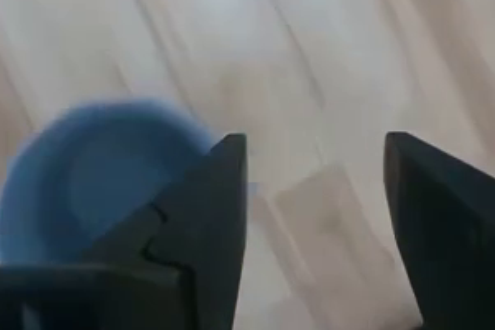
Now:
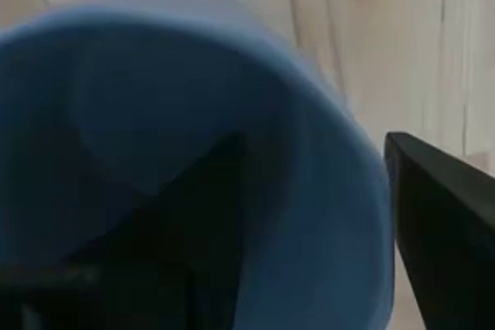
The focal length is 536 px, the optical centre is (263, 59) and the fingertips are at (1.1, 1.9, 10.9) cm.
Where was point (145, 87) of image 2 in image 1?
[109, 169]
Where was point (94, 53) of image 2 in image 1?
[81, 155]
